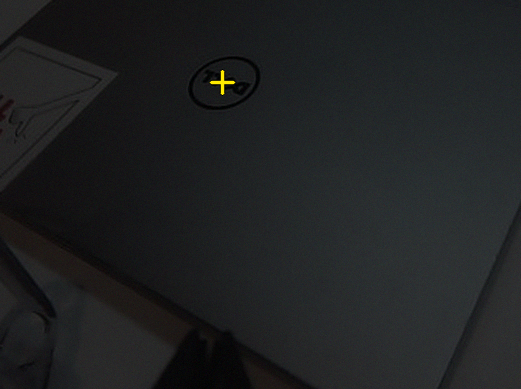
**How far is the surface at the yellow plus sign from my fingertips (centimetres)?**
25.7 cm away.

